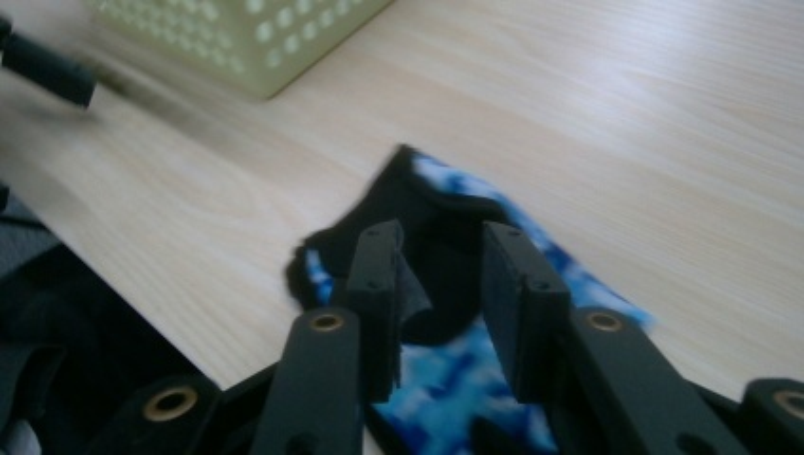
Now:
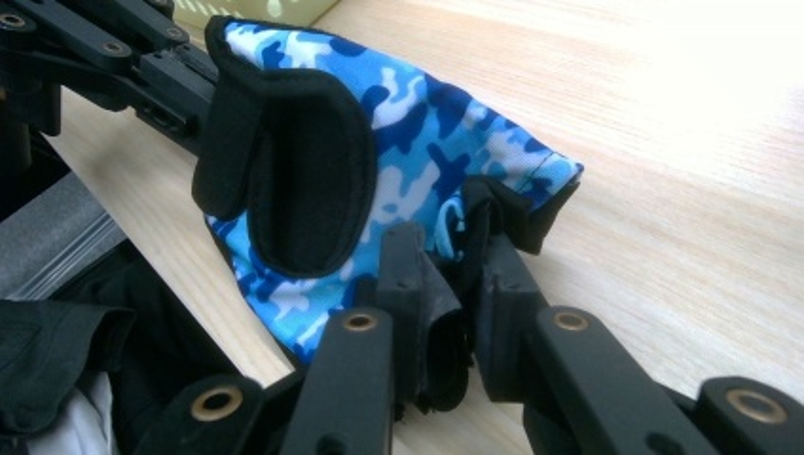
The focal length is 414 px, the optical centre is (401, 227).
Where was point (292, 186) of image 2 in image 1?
moved
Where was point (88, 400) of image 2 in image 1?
[6, 454]
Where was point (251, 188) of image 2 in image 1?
moved
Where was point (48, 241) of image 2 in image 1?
out of view
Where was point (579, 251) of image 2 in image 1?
hidden
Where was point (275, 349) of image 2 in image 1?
hidden
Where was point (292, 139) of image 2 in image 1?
moved
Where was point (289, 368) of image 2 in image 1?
hidden
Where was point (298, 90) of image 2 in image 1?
moved
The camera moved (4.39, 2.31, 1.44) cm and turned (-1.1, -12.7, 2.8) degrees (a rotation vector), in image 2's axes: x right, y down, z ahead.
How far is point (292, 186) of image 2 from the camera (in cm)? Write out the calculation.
Same point in image 1: it moved, so can't triangulate
Depth by eye ~ 10.3 cm
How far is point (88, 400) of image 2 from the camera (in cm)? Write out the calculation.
Same point in image 1: (6, 454)
Lens distortion: small
Corrected for the turn = (6, 454) rotated by (1.1, 12.7, -2.8) degrees = (164, 424)
Parallax in x = 164 - 88 = 76 px
Pixels from centre = 164 - 401 = -237 px
Depth = (focal length * move right - pixels from centre * move ahead) / parallax = (414 * 4.39 - (-237) * 1.44) / 76 = (1817.46 - (-341.28)) / 76 = 2158.74 / 76 = 28.4 cm
